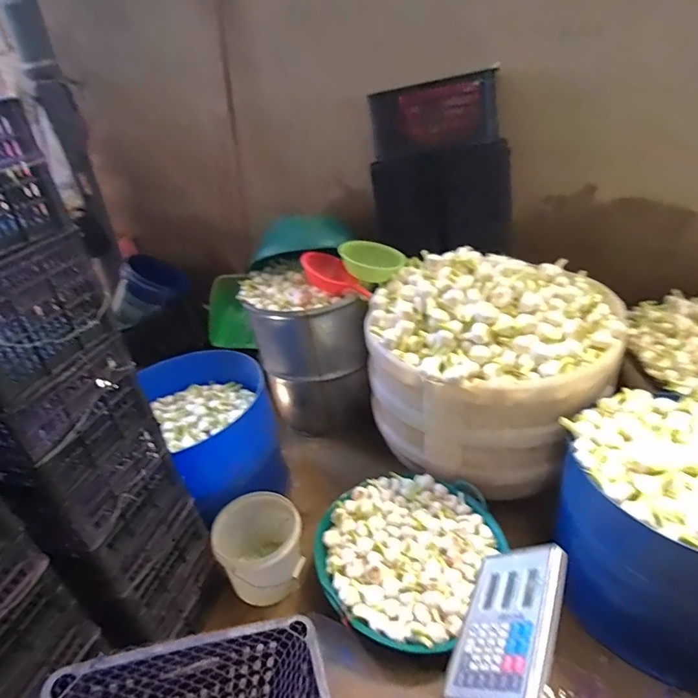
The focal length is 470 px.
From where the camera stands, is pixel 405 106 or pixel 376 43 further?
pixel 376 43

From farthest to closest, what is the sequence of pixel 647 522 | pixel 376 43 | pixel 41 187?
pixel 376 43 → pixel 647 522 → pixel 41 187

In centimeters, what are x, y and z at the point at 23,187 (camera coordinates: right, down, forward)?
(-59.1, -29.3, 84.5)

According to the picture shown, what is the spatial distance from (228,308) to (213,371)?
0.687 metres

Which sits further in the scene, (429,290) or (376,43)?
(376,43)

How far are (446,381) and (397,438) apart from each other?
0.414 m

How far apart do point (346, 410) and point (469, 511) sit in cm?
84.2

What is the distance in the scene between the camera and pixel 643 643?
109.1 centimetres

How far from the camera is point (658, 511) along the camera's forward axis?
1.032 meters

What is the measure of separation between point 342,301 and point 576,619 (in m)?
1.233

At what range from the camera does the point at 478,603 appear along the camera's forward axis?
72.7 centimetres

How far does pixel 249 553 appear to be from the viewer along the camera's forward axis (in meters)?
1.493

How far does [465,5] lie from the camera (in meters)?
1.993

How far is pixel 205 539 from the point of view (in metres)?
1.398

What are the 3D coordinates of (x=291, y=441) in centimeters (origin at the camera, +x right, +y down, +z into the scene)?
(-27.3, 44.2, 221.4)

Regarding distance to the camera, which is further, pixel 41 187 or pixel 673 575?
pixel 673 575

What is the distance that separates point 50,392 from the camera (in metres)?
0.896

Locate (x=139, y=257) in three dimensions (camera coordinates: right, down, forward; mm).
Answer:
(-1166, -510, 2590)

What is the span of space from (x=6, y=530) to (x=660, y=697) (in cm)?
144.9

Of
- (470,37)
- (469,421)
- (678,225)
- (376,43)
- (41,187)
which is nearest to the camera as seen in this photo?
(41,187)

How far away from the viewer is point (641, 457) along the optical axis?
1.153 meters

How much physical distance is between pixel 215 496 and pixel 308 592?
1.376 feet

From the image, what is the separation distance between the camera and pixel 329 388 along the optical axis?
2168 mm
